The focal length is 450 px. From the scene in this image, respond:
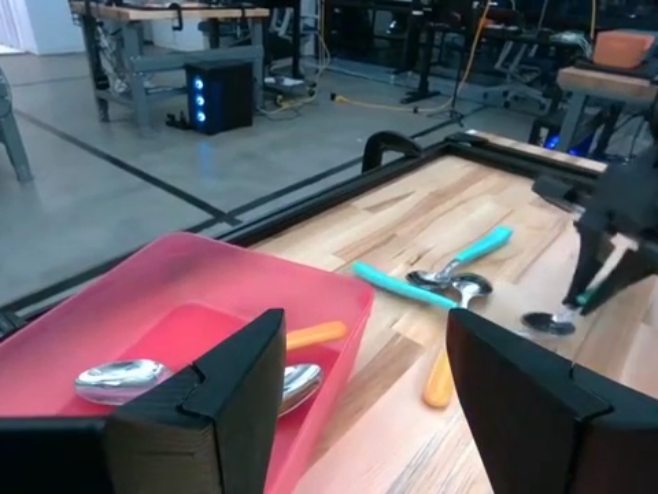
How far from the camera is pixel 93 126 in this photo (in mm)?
3333

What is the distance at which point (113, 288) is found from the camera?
13.19 inches

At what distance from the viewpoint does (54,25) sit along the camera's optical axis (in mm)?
4723

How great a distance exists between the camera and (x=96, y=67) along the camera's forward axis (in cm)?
339.5

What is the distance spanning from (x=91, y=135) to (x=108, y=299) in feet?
11.01

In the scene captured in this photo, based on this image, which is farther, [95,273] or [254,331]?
[95,273]

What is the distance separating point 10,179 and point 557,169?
2.81 m

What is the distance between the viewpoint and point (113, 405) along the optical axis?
0.988 ft

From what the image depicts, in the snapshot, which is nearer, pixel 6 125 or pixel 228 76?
pixel 6 125

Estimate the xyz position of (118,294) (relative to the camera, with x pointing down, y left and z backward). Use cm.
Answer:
(3.7, 16.3, -34.0)

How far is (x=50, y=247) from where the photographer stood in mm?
1916

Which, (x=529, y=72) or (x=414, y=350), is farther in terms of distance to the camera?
(x=529, y=72)

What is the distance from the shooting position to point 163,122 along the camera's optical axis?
3.50 meters

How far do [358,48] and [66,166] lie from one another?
394.4 centimetres

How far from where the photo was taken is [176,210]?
2275 millimetres

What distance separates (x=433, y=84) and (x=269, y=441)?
5.59m

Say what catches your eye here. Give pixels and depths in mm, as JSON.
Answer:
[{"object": "spoon", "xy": [551, 325], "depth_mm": 385}]

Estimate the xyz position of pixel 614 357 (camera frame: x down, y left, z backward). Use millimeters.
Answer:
(94, -244, -377)
